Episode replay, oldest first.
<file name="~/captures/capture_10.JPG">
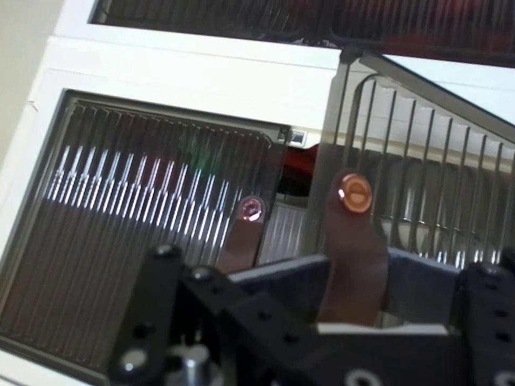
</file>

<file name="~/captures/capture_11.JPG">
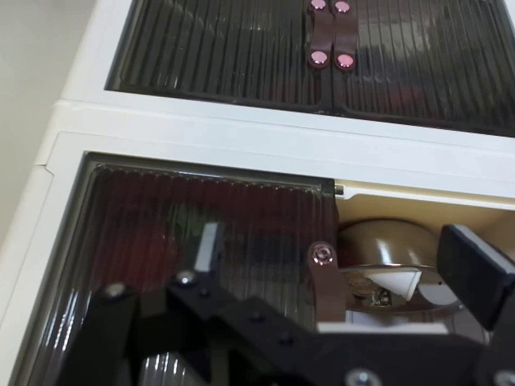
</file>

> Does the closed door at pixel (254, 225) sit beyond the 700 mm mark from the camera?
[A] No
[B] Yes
[A] No
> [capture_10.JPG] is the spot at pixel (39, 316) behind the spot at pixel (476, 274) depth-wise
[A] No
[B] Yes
[B] Yes
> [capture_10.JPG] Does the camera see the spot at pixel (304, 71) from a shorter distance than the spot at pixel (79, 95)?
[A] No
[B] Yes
[B] Yes
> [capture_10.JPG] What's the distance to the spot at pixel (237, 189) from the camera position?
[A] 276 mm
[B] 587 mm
[A] 276 mm
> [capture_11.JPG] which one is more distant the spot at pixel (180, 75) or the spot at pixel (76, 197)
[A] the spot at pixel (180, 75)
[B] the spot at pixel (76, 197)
[A] the spot at pixel (180, 75)
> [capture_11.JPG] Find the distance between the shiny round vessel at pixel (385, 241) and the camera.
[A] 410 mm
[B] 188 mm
[A] 410 mm
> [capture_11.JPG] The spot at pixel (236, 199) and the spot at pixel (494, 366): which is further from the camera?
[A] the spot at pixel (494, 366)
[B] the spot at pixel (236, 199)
[B] the spot at pixel (236, 199)
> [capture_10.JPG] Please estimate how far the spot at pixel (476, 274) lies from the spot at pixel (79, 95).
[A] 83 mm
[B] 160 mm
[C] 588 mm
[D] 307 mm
[D] 307 mm
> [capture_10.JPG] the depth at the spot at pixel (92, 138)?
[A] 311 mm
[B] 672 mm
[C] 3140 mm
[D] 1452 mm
[A] 311 mm
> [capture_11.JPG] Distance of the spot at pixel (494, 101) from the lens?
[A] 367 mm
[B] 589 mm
[A] 367 mm
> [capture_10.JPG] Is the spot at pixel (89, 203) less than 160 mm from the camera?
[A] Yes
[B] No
[B] No
